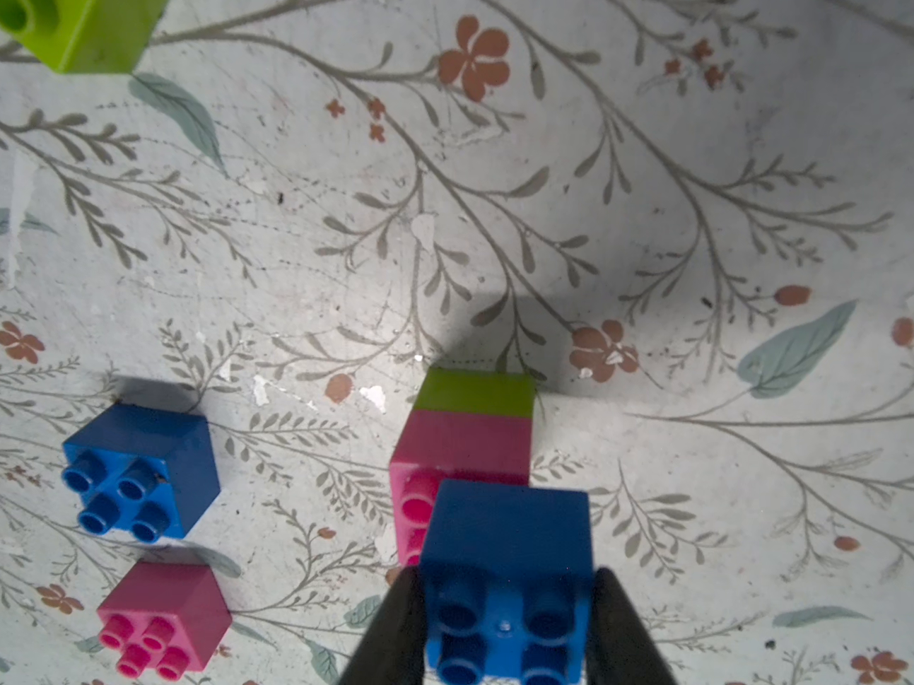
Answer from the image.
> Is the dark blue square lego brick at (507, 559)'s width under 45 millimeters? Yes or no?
yes
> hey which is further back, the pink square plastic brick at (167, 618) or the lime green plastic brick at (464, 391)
the pink square plastic brick
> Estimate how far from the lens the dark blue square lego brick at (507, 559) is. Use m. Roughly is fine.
about 0.09 meters
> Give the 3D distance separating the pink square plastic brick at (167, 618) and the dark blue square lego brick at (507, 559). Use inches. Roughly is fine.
about 6 inches
